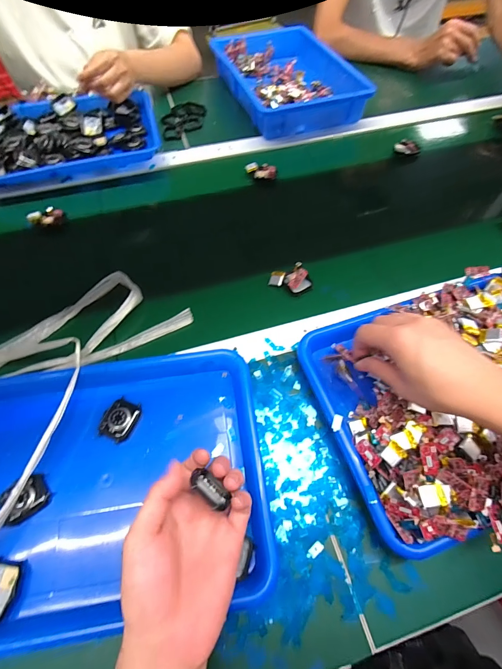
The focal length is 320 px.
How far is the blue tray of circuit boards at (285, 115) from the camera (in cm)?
72.0
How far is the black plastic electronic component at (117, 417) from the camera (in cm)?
37.3
